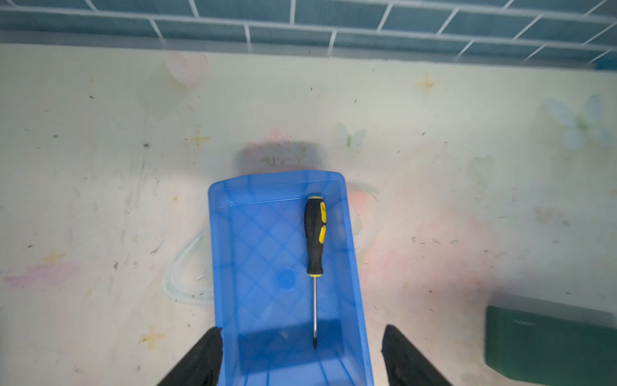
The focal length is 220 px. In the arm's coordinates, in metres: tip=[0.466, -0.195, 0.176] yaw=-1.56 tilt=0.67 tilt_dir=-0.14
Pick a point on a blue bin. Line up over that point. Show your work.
Blue bin: pixel (264, 240)
Going straight down, the gripper lands at: (288, 271)
Gap right in the picture ≈ -0.029 m
Gap up in the picture ≈ 0.033 m
Picture right, in the arm's axes = (cos(yaw), sin(yaw)) = (cos(-1.56), sin(-1.56)) = (0.011, -1.000)
Picture up, in the arm's axes = (-sin(yaw), cos(yaw)) = (1.000, 0.011)
Move = gap right * picture right + gap up * picture up = -0.029 * (0.011, -1.000) + 0.033 * (1.000, 0.011) = (0.033, 0.029) m
Goal = tip + move = (0.466, -0.195) + (0.033, 0.029) = (0.499, -0.166) m
Distance to move = sqrt(0.033^2 + 0.029^2) = 0.044 m
Lined up already (within 0.02 m)? 0.044 >= 0.02, so no
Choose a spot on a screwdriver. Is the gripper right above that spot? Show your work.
Screwdriver: pixel (315, 234)
Going straight down, the gripper lands at: (288, 271)
Gap right in the picture ≈ 0.029 m
Gap up in the picture ≈ 0.040 m
Picture right, in the arm's axes = (cos(yaw), sin(yaw)) = (cos(-1.56), sin(-1.56)) = (0.011, -1.000)
Picture up, in the arm's axes = (-sin(yaw), cos(yaw)) = (1.000, 0.011)
Move = gap right * picture right + gap up * picture up = 0.029 * (0.011, -1.000) + 0.040 * (1.000, 0.011) = (0.040, -0.029) m
Goal = tip + move = (0.466, -0.195) + (0.040, -0.029) = (0.506, -0.224) m
Distance to move = sqrt(0.040^2 + (-0.029)^2) = 0.049 m
Lined up (within 0.02 m)? 0.049 >= 0.02, so no
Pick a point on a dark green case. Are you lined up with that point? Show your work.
Dark green case: pixel (548, 343)
Going straight down, the gripper lands at: (288, 271)
Gap right in the picture ≈ 0.299 m
Gap up in the picture ≈ -0.075 m
Picture right, in the arm's axes = (cos(yaw), sin(yaw)) = (cos(-1.56), sin(-1.56)) = (0.011, -1.000)
Picture up, in the arm's axes = (-sin(yaw), cos(yaw)) = (1.000, 0.011)
Move = gap right * picture right + gap up * picture up = 0.299 * (0.011, -1.000) + (-0.075) * (1.000, 0.011) = (-0.072, -0.300) m
Goal = tip + move = (0.466, -0.195) + (-0.072, -0.300) = (0.394, -0.495) m
Distance to move = sqrt((-0.072)^2 + (-0.300)^2) = 0.309 m
Lined up (within 0.02 m)? 0.309 >= 0.02, so no
